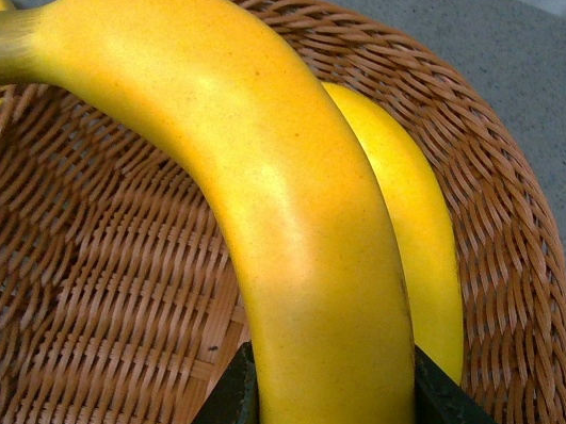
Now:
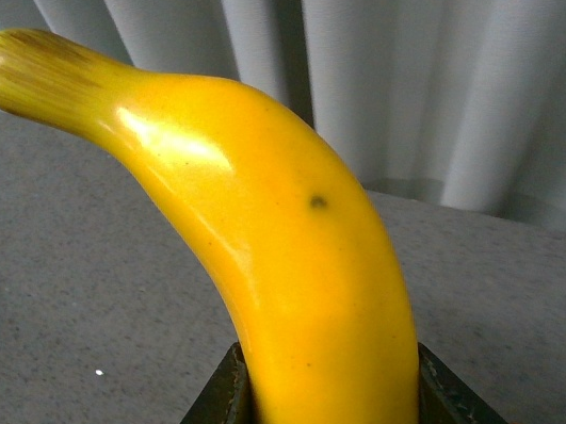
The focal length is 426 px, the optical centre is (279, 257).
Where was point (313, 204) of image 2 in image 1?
moved
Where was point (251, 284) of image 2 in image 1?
moved
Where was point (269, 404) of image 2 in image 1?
moved
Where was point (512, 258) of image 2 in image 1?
out of view
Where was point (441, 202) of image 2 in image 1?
out of view
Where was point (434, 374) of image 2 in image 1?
on the gripper
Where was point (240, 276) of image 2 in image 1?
moved
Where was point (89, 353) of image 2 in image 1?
out of view
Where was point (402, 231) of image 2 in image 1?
out of view
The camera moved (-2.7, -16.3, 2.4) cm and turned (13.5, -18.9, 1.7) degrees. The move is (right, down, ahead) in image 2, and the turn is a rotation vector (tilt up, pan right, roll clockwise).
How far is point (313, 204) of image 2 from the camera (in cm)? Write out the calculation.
Same point in image 1: it moved, so can't triangulate
Depth by eye: about 7.6 cm
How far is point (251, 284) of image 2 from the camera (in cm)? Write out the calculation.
Same point in image 1: it moved, so can't triangulate
Depth by eye: about 7.7 cm
